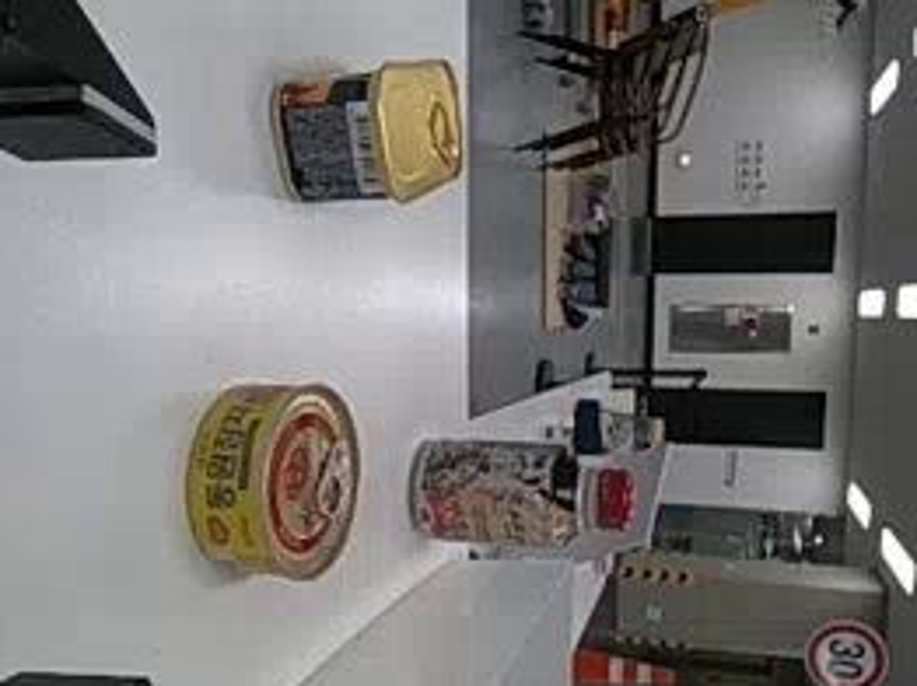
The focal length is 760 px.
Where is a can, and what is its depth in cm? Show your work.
Pixel: (278, 453)
Edge pixels: (273, 386), (273, 572)
Span in pixels = 572 - 386 = 186 px
Physical span ~ 6.8 cm
Distance = focal length * physical span / span in pixels = 760 * 6.8 / 186 = 27.8 cm
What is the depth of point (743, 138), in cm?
980.8
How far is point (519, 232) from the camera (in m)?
4.205
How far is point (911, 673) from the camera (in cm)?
657.6
